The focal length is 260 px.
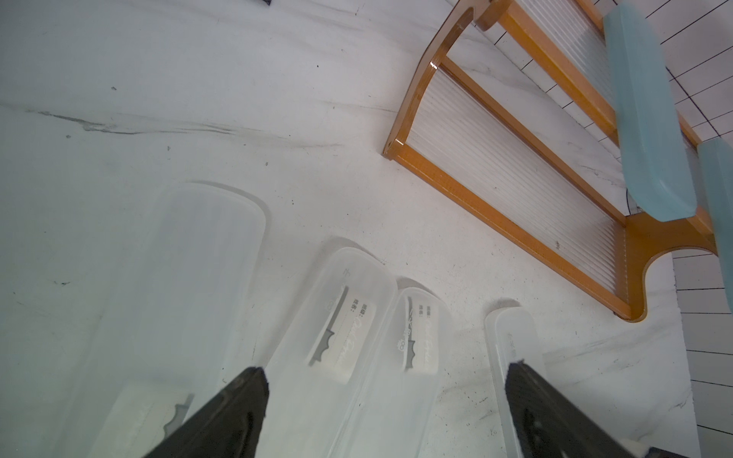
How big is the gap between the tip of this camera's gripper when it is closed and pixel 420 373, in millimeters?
190

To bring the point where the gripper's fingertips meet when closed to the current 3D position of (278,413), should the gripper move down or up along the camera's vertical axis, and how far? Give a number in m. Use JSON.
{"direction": "down", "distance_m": 0.083}

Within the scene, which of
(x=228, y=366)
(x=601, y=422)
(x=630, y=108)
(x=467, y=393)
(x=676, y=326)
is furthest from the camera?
(x=676, y=326)

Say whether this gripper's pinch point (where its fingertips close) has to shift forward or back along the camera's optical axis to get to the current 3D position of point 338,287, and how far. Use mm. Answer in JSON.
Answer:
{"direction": "forward", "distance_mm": 146}

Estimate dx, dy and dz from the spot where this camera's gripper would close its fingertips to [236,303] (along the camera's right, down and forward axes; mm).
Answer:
(-110, 5, 106)

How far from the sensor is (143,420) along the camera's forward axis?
0.544 ft

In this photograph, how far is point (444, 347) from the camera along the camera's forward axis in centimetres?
27.9

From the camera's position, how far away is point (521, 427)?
8.2 centimetres

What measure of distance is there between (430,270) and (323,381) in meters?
0.151

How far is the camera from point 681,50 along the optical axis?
1.428 ft

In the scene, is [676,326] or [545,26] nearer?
[545,26]

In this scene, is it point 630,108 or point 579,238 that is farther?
point 579,238

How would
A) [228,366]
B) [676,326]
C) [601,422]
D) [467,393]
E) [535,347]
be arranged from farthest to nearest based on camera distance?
[676,326]
[601,422]
[535,347]
[467,393]
[228,366]

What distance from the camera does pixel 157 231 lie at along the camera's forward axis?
0.190 m

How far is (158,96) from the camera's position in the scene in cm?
20.9

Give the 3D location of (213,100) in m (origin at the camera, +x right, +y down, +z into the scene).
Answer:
(-0.144, -0.107, 0.228)

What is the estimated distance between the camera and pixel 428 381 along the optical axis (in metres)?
0.261

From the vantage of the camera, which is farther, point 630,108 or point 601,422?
point 601,422

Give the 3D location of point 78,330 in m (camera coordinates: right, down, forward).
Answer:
(-0.188, 0.059, 0.162)

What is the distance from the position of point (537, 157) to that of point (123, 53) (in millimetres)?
520

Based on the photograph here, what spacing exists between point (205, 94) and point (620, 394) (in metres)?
0.672

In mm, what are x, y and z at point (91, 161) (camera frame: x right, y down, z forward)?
(-202, -45, 182)

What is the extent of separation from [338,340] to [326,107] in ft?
0.731

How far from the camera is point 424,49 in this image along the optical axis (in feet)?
1.226

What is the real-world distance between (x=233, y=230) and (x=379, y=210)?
141mm

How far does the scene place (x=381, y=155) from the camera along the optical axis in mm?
297

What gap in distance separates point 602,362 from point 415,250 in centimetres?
37.4
